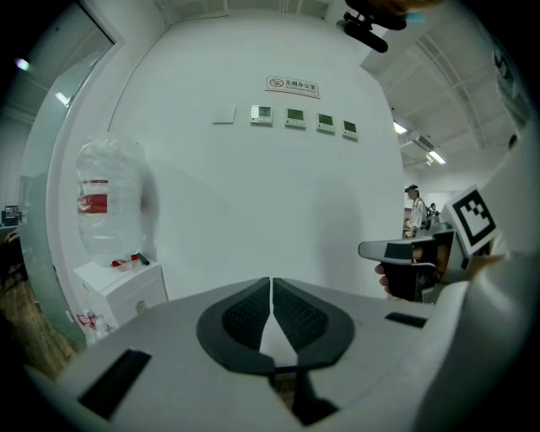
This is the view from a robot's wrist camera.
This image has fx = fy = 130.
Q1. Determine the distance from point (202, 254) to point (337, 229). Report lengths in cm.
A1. They're about 55.8 cm apart.

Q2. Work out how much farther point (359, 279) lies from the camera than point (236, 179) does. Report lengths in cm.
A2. Just about 7.0 cm.

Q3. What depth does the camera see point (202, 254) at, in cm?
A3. Around 45.7 cm.

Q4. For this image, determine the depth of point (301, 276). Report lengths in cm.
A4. That's 49.3 cm.

